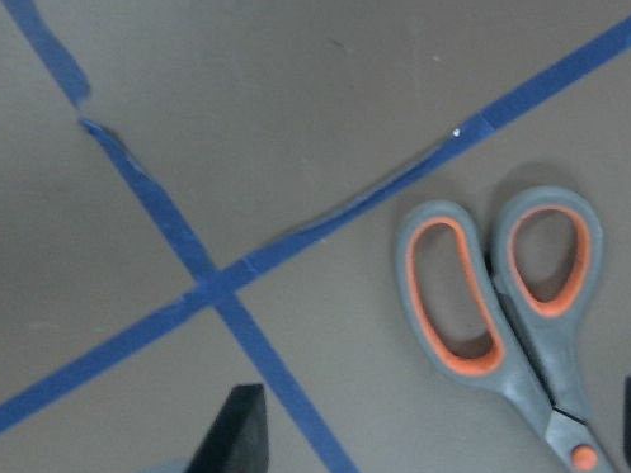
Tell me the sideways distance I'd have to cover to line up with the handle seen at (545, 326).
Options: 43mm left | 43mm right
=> 43mm right
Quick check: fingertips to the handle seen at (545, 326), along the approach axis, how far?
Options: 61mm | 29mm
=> 61mm
